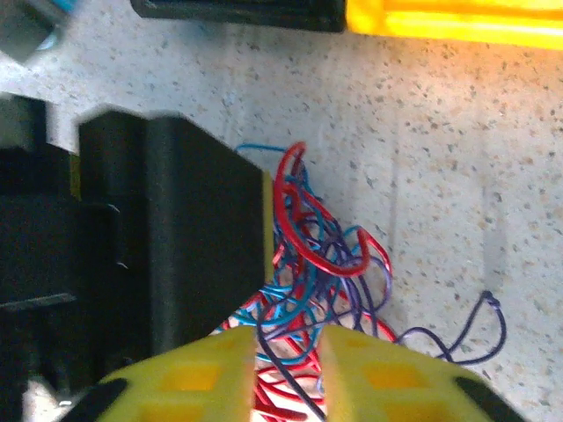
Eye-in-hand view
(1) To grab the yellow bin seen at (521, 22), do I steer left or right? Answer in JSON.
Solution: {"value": "right"}
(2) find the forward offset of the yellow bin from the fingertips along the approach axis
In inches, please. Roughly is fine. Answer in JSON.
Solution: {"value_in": 3}
